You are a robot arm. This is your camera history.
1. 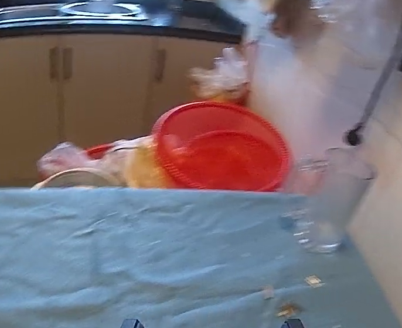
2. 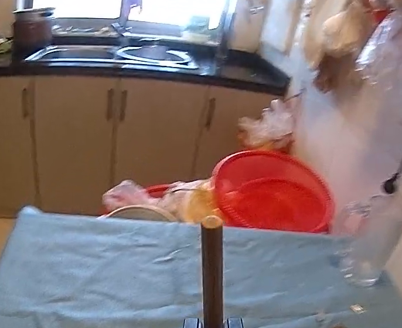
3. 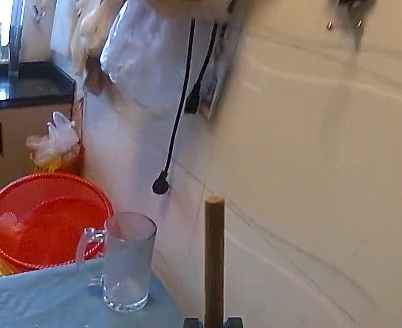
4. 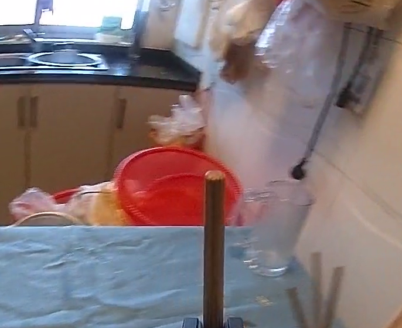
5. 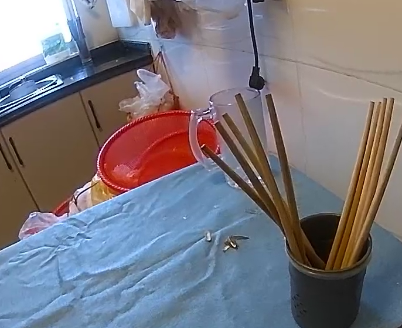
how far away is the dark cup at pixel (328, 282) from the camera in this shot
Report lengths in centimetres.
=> 28.2
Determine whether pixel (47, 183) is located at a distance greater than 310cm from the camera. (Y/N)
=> N
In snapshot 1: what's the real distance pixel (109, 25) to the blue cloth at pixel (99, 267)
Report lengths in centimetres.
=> 110.3
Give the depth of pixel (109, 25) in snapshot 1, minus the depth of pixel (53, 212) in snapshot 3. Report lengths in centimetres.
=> 30.4
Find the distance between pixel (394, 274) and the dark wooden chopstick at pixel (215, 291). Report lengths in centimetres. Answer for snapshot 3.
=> 37.0
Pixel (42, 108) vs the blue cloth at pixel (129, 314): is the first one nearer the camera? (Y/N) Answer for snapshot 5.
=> N
